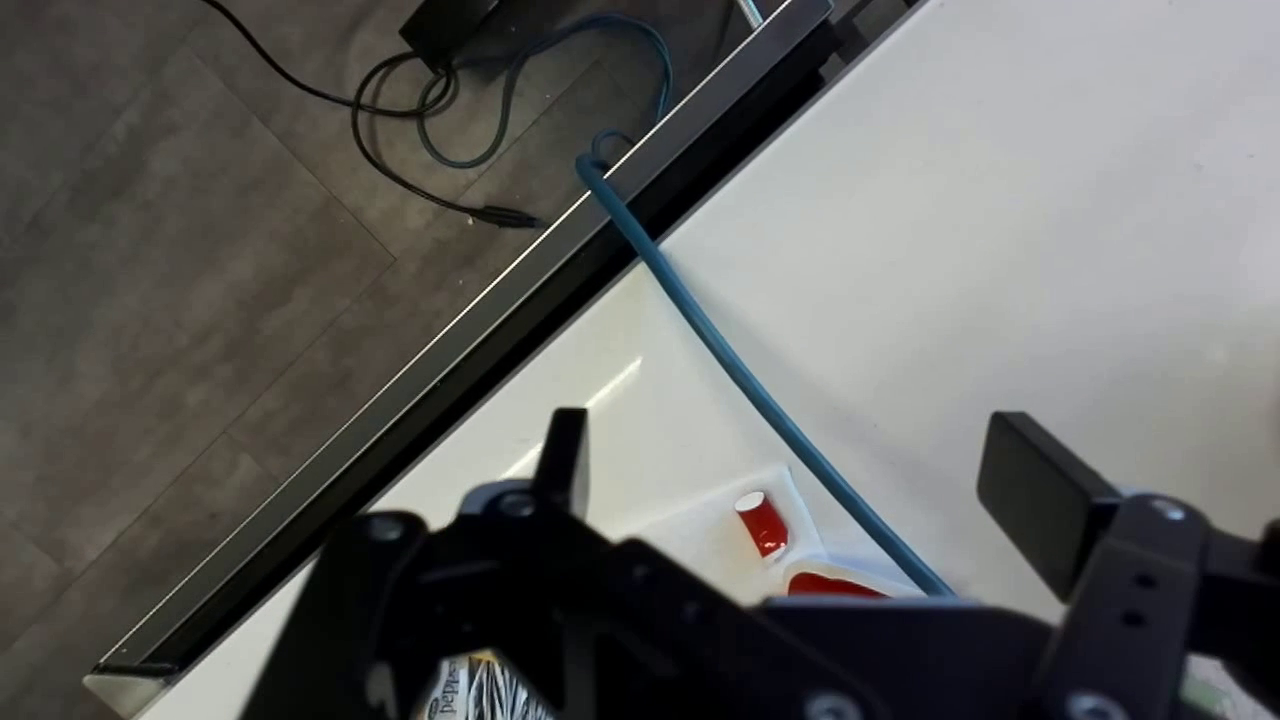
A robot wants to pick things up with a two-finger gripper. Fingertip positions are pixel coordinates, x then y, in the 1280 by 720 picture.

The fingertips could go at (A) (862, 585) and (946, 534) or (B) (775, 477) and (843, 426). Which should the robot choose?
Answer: B

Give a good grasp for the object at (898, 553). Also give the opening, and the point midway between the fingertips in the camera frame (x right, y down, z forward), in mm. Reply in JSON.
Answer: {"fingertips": [[798, 508], [878, 451]], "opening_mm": 47, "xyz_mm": [93, 57, 352]}

